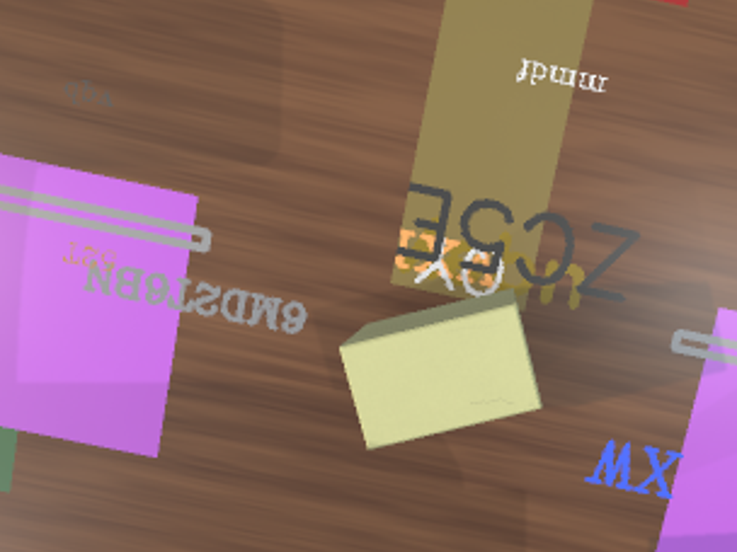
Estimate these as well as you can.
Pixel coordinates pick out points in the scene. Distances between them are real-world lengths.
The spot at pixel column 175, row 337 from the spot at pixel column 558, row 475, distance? 96 millimeters
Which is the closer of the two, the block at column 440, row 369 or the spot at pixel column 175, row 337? The block at column 440, row 369
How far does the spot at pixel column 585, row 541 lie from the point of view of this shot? 140 millimeters
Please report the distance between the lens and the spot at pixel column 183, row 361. 157 millimeters
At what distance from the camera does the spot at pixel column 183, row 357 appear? 157 millimeters
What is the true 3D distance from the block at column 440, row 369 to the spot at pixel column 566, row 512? 57 millimeters
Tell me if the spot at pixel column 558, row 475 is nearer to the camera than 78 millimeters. No
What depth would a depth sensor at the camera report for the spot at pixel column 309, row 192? 146 millimeters
